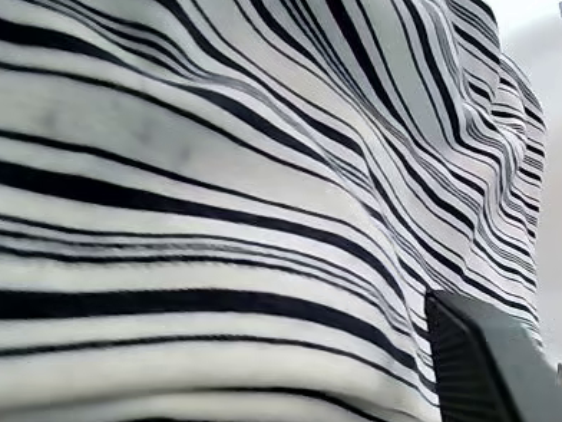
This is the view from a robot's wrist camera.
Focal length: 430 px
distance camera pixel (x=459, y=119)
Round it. 16 cm
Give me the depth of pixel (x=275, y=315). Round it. 7 cm
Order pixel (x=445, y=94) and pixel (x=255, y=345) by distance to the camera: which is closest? pixel (x=255, y=345)
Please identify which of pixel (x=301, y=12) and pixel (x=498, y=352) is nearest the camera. pixel (x=498, y=352)
